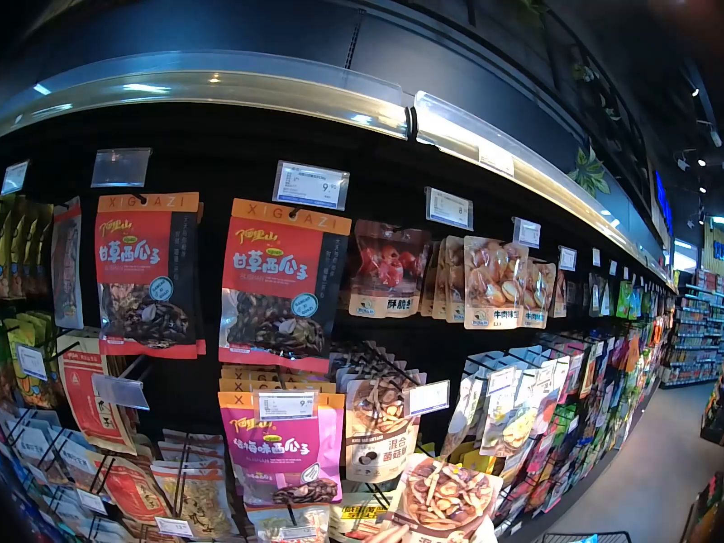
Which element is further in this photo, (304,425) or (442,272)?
(442,272)

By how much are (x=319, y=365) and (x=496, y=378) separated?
0.985 feet

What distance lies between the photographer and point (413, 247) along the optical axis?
0.49 meters

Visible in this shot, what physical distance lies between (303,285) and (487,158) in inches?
11.76

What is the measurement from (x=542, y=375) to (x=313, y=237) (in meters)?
0.54

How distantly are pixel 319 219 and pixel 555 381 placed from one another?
2.560 feet

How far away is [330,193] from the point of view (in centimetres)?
28.8

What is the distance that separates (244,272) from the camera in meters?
0.36

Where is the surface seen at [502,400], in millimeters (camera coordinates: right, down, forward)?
(325, 302, 540)

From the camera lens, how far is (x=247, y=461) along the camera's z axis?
32.6 cm

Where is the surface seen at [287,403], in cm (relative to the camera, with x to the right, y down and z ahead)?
(-8.9, 15.4, 29.3)

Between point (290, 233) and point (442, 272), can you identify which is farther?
point (442, 272)

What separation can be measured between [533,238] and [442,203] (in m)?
0.21

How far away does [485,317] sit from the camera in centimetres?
43.2

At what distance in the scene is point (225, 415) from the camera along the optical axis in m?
0.33

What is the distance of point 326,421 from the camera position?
14.50 inches

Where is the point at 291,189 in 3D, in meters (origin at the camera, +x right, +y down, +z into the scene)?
(-0.073, -0.084, 0.271)

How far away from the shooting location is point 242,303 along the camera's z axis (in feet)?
1.21

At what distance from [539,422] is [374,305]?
2.131 feet

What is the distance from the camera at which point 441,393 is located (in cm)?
36.8
